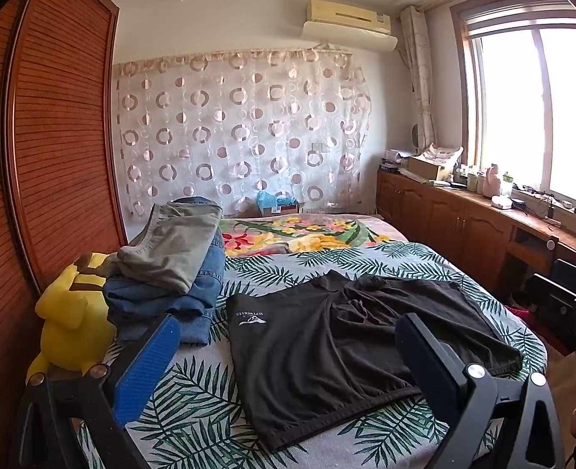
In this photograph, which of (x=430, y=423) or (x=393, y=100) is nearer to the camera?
(x=430, y=423)

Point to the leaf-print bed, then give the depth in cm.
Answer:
(193, 404), 22.8 cm

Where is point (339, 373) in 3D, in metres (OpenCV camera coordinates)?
(0.060, 0.160, 0.265)

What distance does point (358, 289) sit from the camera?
422 mm

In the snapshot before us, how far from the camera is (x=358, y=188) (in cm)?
230.3

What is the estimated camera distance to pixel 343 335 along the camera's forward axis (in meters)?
0.327

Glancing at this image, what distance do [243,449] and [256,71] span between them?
7.383 feet

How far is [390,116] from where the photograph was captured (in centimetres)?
212.7

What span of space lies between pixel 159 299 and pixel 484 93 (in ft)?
7.728

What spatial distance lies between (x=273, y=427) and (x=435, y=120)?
2.412 m

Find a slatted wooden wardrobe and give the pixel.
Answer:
(50, 152)

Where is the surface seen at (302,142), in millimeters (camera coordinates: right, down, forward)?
(122, -774, 2093)

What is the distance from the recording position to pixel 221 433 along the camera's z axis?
0.642ft

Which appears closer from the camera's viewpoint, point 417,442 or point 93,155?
point 417,442

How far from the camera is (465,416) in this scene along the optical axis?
1.64 inches

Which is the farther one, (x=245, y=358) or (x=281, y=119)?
(x=281, y=119)

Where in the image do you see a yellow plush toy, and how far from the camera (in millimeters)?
(71,320), 388 millimeters

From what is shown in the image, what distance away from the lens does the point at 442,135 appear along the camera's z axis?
181.7 cm

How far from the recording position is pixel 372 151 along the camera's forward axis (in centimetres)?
221.7

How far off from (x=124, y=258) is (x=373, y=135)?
2.313 metres
